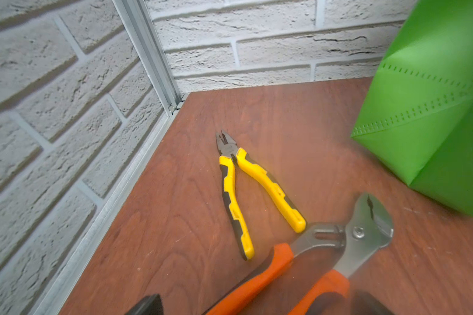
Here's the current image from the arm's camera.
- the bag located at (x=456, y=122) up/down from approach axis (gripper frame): Up: 6 cm
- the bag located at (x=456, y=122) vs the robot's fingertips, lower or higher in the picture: Higher
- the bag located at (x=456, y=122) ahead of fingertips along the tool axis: 9 cm
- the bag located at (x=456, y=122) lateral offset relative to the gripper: Right: 15 cm
